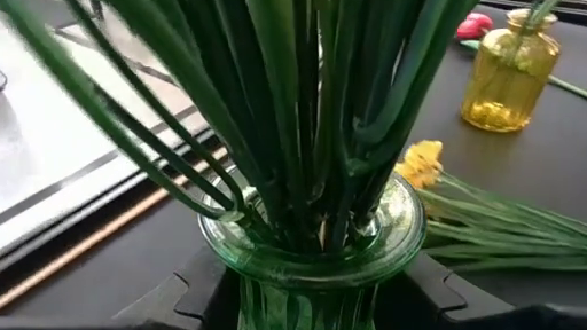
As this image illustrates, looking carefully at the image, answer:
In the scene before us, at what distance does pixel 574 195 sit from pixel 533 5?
6.19 inches

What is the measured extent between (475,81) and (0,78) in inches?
127.80

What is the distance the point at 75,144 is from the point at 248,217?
2.178 metres

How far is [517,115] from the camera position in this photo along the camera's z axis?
1.168 feet

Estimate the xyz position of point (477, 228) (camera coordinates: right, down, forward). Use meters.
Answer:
(0.120, 0.042, 0.250)

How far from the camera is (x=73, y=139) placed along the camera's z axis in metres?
1.964

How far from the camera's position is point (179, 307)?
6.0 centimetres

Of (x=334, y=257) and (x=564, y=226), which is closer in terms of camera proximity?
(x=334, y=257)

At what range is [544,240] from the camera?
9.58 inches

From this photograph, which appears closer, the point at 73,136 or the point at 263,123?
the point at 263,123

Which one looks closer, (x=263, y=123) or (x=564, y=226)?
(x=263, y=123)

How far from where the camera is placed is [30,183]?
1.681m

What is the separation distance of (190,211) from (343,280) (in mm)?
241

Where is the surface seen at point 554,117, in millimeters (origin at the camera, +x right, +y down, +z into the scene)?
(254, -46, 381)

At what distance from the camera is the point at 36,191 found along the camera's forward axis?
5.368 feet

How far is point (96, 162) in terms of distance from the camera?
179.6 cm

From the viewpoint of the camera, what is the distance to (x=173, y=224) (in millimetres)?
283
